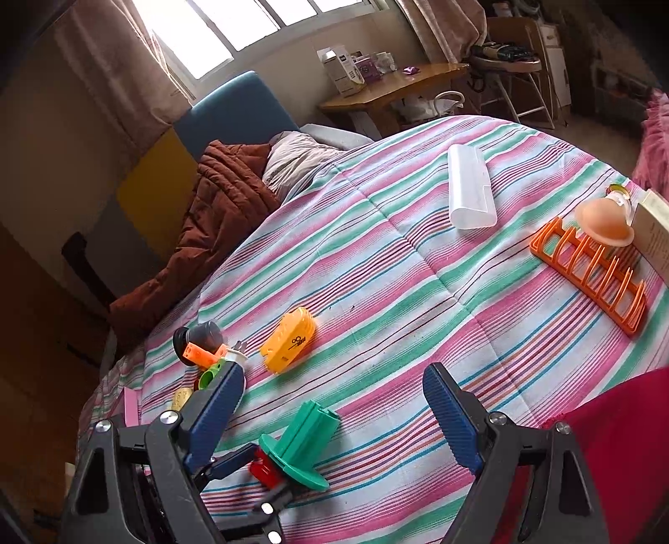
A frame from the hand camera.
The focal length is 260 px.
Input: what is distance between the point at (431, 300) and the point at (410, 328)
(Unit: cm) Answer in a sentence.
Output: The vector from the point at (431, 300) to the point at (410, 328) has a length of 3.3 centimetres.
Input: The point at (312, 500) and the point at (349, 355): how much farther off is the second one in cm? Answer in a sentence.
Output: Relative to the camera, the point at (349, 355) is deeper than the point at (312, 500) by 7.3 centimetres.
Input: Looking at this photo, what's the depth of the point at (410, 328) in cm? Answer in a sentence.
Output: The range from the camera to the point at (410, 328) is 21.7 centimetres.
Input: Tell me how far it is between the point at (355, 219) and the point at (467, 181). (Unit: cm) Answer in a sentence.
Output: The distance from the point at (355, 219) to the point at (467, 181) is 15.9 centimetres.
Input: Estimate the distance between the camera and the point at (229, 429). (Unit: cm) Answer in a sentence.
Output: The point at (229, 429) sits 24.2 centimetres from the camera.
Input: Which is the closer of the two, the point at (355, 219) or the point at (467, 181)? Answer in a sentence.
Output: Looking at the point at (355, 219) and the point at (467, 181), the camera sits closer to the point at (467, 181).
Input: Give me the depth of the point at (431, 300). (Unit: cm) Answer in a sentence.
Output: The depth of the point at (431, 300) is 22.2 centimetres.
